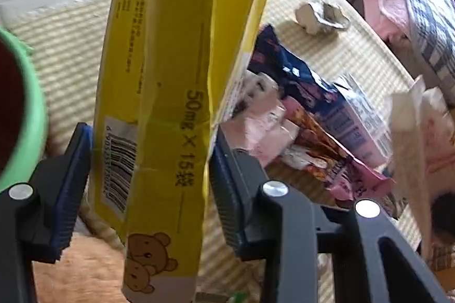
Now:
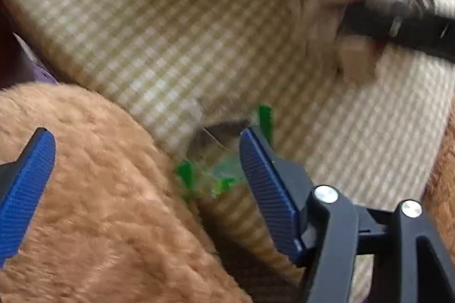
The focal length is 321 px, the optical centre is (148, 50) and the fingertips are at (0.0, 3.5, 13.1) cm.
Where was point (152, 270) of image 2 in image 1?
out of view
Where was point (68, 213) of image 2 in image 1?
out of view
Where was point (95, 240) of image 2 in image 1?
out of view
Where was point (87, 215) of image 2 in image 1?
out of view
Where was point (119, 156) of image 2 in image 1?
out of view
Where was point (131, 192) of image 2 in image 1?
out of view
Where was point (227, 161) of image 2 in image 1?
out of view
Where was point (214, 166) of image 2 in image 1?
out of view
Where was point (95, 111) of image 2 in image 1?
[117, 270]
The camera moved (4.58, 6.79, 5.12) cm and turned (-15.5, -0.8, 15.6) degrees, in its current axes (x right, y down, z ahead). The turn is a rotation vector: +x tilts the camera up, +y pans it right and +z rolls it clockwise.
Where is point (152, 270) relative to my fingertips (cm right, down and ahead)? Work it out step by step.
In image 1: out of view, so can't triangulate
Estimated depth ≈ 11.1 cm
Right of the camera ≈ 0.2 cm
Down from the camera ≈ 9.2 cm
From the fingertips = (right, down, depth) - fingertips = (0.2, 9.2, 11.1) - (0.0, 3.5, 13.1) = (0.2, 5.7, -2.0) cm
Between the fingers? no
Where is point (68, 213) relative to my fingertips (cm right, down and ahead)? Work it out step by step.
In image 1: out of view, so can't triangulate
Estimated depth ≈ 11.9 cm
Right of the camera ≈ -3.4 cm
Down from the camera ≈ 6.8 cm
From the fingertips = (right, down, depth) - fingertips = (-3.4, 6.8, 11.9) - (0.0, 3.5, 13.1) = (-3.4, 3.3, -1.2) cm
Between the fingers? no
